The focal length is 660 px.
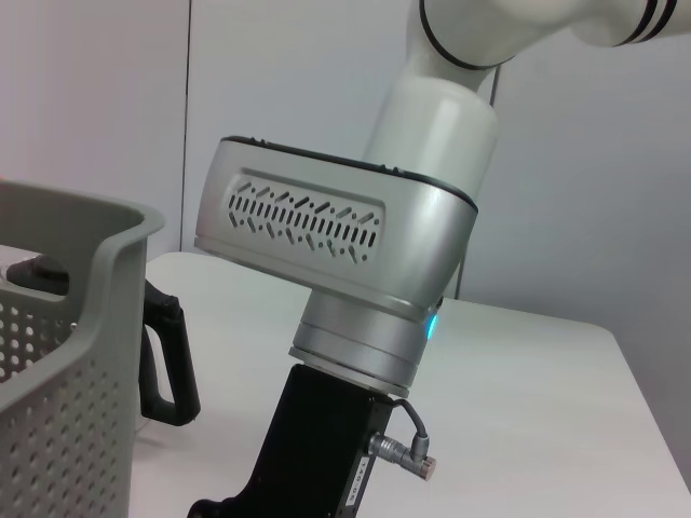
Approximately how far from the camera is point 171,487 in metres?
0.43

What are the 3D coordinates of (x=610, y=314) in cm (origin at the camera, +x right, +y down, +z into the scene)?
(34.0, 6.5, 83.1)

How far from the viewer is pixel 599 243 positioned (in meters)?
0.81

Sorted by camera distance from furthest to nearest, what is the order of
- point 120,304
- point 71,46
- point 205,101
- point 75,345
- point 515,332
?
1. point 205,101
2. point 515,332
3. point 71,46
4. point 120,304
5. point 75,345

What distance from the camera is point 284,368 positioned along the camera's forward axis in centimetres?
60.6

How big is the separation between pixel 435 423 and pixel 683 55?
20.39 inches

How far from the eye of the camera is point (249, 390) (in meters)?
0.56

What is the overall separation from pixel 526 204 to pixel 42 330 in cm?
60.5

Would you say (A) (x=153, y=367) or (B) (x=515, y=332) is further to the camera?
(B) (x=515, y=332)

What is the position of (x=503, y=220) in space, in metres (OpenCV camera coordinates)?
(0.207, -0.053, 0.826)

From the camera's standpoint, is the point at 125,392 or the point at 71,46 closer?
the point at 125,392

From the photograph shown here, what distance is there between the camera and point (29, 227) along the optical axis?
358 mm

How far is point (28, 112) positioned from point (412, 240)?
0.49 m

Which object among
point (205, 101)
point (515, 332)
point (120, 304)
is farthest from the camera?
point (205, 101)

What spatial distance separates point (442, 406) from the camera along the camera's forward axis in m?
0.57

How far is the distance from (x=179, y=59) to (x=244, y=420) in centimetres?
52.0

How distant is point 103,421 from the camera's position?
302 mm

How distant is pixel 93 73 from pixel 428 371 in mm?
453

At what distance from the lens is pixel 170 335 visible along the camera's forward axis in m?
0.44

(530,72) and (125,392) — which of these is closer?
(125,392)

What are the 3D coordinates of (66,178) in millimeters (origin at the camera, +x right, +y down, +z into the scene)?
(-273, -85, 666)

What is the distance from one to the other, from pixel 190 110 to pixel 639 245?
0.59 m

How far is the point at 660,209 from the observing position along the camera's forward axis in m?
0.79
